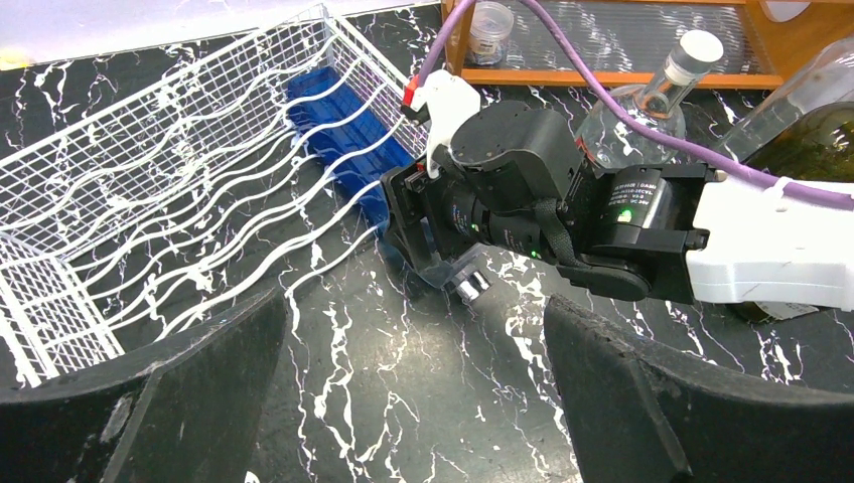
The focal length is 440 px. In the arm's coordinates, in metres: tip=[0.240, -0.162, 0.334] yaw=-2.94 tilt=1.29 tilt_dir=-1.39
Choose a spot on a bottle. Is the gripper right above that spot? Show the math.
Bottle: pixel (818, 141)
Spot straight below the gripper: (389, 387)
Error right in the image ≈ 0.348 m
Error up in the image ≈ 0.182 m
Image right, in the arm's axes = (cos(yaw), sin(yaw)) = (cos(-2.94), sin(-2.94)) = (-0.980, -0.200)
Image up, in the arm's axes = (-sin(yaw), cos(yaw)) = (0.200, -0.980)
Move = error right × image right + error up × image up = 0.348 × (-0.980, -0.200) + 0.182 × (0.200, -0.980) = (-0.305, -0.248) m
Target = tip + move = (0.240, -0.162) + (-0.305, -0.248) = (-0.065, -0.410) m
Distance to move = √((-0.305)² + (-0.248)²) = 0.393 m
Lined up (within 0.02 m)? 0.393 ≥ 0.02, so no
